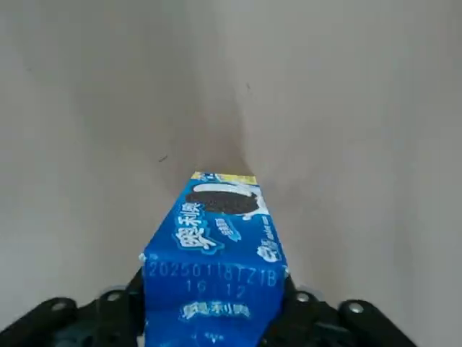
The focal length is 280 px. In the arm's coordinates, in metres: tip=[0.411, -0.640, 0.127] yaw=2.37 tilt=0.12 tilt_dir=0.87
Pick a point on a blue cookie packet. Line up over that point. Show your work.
Blue cookie packet: at (217, 246)
Where the gripper would land: (217, 268)
Offset right in the picture ≈ 0.003 m
Offset up in the picture ≈ 0.029 m
Picture right, in the arm's axes = (cos(yaw), sin(yaw)) = (cos(2.37), sin(2.37)) = (-0.717, 0.697)
Picture up, in the arm's axes = (-sin(yaw), cos(yaw)) = (-0.697, -0.717)
Move = offset right × picture right + offset up × picture up = 0.003 × (-0.717, 0.697) + 0.029 × (-0.697, -0.717) = (-0.022, -0.019) m
Goal = tip + move = (0.411, -0.640) + (-0.022, -0.019) = (0.389, -0.659) m
Distance to move = √((-0.022)² + (-0.019)²) = 0.029 m
Lined up before the move (within 0.02 m)? 0.029 ≥ 0.02, so no
